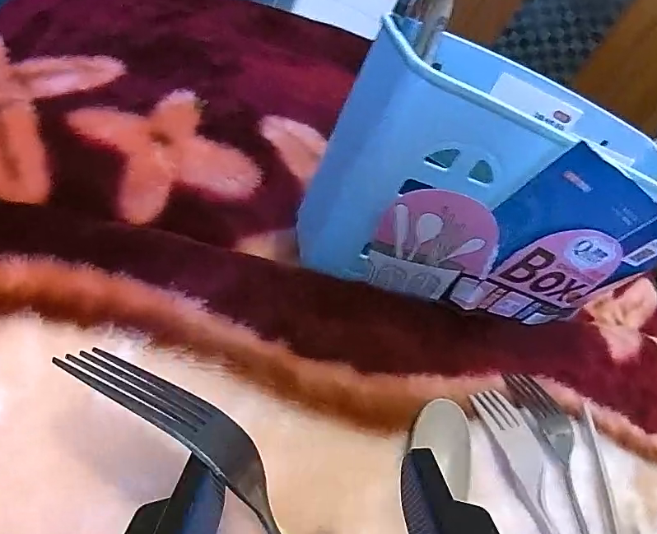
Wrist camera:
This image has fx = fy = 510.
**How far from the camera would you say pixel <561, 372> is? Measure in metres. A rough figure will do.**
0.26 metres

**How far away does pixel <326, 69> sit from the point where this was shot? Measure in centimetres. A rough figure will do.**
38 centimetres

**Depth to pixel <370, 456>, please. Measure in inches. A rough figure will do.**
7 inches

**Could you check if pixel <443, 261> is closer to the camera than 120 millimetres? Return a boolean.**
false

